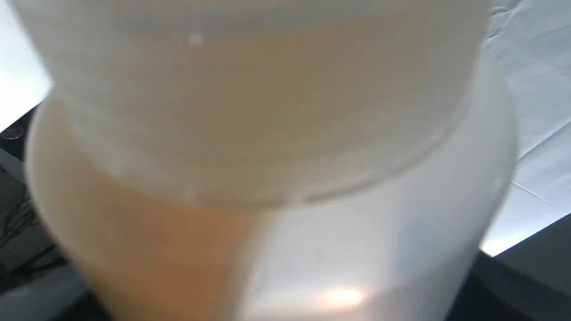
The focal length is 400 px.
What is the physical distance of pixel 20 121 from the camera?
375mm

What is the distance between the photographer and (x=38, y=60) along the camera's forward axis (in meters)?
0.351

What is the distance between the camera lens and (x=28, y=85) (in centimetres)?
35.9

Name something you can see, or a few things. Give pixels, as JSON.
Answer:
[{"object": "tilted squeeze bottle", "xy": [268, 156]}]
